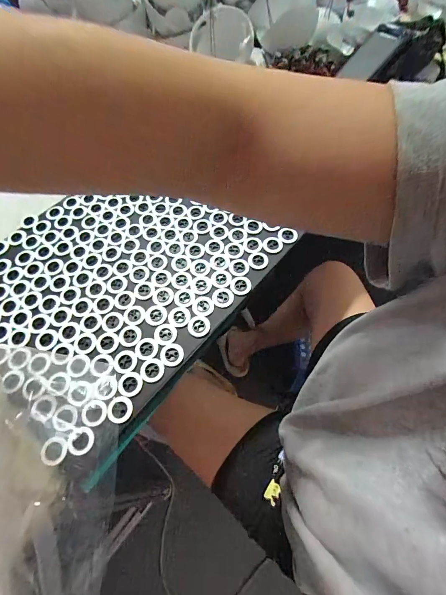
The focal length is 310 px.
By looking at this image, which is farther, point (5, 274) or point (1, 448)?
point (5, 274)

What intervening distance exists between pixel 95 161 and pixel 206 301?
0.282 meters

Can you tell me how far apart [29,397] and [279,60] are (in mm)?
728

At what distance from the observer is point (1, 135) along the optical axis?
0.134m

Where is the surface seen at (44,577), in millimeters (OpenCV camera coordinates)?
(-163, 256, 288)

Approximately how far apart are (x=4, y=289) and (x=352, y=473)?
0.475 m

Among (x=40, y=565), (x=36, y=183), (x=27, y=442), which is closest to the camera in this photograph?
(x=36, y=183)

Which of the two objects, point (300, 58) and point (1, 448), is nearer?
point (1, 448)

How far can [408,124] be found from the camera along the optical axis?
149mm

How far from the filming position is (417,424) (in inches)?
9.37

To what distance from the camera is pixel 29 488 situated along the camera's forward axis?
0.321 meters

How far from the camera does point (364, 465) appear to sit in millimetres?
237

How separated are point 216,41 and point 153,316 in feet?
1.940

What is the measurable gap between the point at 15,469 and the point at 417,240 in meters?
0.418

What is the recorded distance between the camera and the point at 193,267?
45.0 cm

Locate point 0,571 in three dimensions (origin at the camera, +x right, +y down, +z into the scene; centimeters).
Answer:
(-20.4, 25.1, 28.8)

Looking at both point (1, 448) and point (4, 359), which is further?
point (4, 359)

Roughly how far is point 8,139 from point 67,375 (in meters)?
0.304

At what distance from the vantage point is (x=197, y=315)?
0.413 meters

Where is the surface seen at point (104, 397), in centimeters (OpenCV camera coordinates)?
(-13.5, 11.4, 36.0)

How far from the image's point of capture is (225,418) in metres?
0.571

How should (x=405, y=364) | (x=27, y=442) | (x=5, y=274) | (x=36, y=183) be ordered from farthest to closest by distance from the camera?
(x=5, y=274) → (x=27, y=442) → (x=405, y=364) → (x=36, y=183)

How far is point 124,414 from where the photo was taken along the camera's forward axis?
1.156 feet
